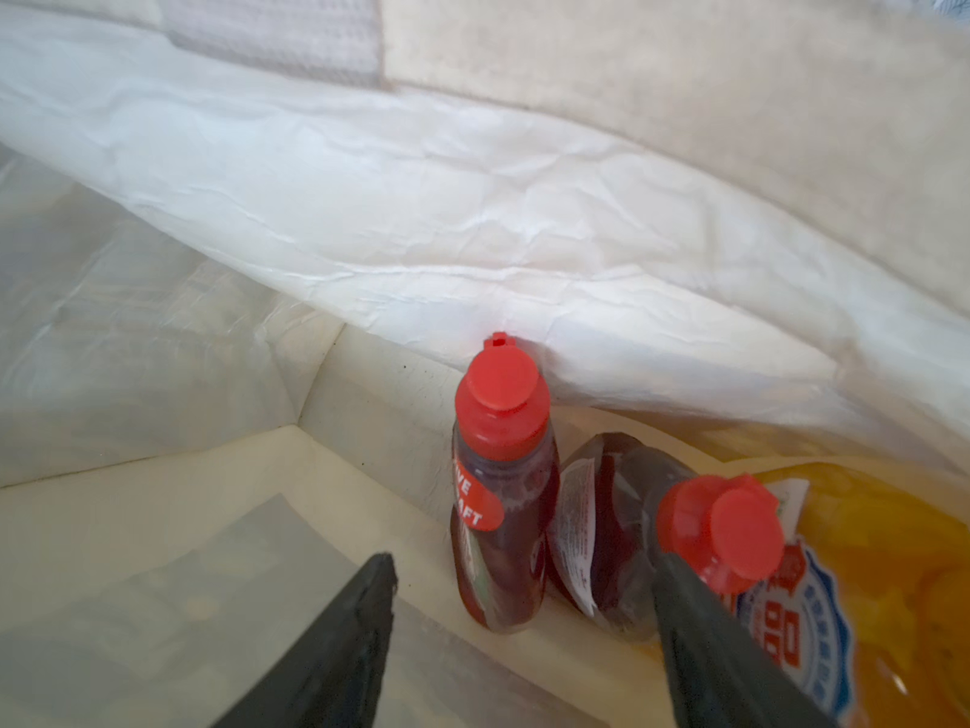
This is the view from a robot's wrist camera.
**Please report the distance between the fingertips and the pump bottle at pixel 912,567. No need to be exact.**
I estimate 108 mm.

